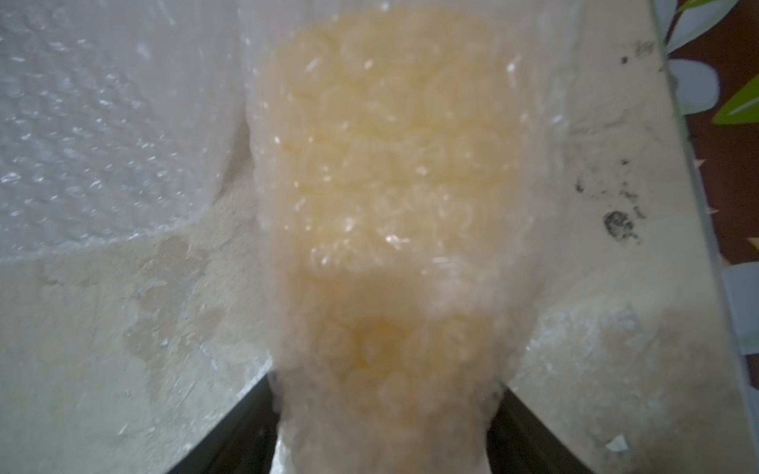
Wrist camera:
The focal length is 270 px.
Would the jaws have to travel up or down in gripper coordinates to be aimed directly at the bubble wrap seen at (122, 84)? Shift up.
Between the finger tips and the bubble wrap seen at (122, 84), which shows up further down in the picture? In the picture, the finger tips appear further down.
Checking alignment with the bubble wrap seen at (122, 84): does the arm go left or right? Looks like left.
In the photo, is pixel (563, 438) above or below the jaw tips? In the photo, pixel (563, 438) is below the jaw tips.
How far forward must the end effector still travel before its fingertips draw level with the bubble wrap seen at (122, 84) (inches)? 3.3 inches.
